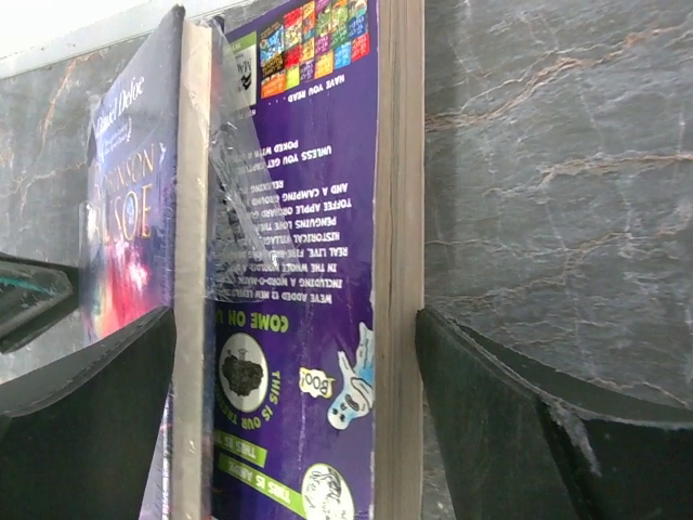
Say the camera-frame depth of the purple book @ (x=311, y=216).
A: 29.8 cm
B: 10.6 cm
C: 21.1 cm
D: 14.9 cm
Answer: D
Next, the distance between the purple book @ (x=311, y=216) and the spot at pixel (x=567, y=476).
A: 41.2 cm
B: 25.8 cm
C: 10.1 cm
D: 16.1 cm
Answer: C
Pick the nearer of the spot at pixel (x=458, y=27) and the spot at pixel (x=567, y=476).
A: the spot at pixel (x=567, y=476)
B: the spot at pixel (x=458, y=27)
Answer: A
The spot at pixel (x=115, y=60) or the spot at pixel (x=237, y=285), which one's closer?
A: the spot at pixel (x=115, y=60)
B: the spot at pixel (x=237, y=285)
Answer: B
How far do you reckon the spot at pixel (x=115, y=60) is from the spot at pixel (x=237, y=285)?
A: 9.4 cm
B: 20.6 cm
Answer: B
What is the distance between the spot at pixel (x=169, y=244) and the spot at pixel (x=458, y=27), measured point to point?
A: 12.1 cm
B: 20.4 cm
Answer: A
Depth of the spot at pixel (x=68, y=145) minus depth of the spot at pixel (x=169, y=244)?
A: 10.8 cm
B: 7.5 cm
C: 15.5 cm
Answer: C
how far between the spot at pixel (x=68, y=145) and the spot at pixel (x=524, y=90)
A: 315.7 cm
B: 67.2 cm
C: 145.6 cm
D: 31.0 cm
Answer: D
